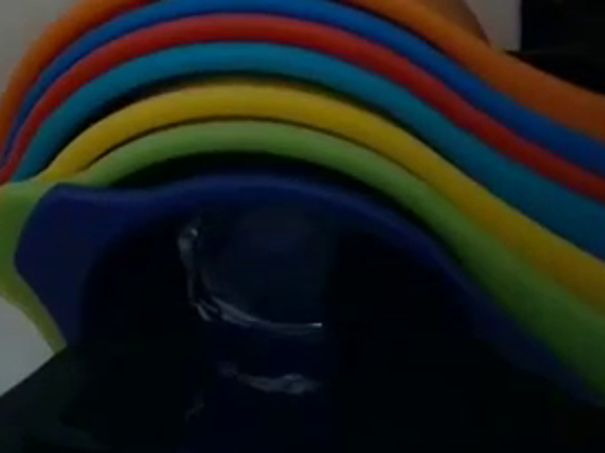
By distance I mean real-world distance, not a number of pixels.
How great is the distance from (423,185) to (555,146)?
0.047 feet

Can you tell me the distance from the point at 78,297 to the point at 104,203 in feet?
0.052

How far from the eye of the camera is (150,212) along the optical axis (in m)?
0.085

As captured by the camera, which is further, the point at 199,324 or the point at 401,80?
the point at 199,324

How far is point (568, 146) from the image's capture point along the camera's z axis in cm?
8.0

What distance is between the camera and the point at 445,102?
0.081 meters

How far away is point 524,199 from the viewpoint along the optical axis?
0.273 feet

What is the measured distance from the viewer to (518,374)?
0.251 ft

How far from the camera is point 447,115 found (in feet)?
0.268

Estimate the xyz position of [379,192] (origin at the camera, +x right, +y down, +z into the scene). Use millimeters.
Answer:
(9, -4, 85)

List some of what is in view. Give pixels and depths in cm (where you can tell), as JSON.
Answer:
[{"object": "innermost dark blue cup", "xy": [221, 225]}, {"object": "measuring cups", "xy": [243, 38], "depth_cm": 8.1}]

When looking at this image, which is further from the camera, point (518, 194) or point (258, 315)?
point (258, 315)

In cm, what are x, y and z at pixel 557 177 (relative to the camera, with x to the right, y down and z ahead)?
(2.7, -0.6, 8.1)

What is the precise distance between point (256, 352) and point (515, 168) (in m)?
0.046

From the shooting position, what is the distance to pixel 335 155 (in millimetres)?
83

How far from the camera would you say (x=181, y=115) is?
8.2 centimetres

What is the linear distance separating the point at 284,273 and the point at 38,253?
0.034 m
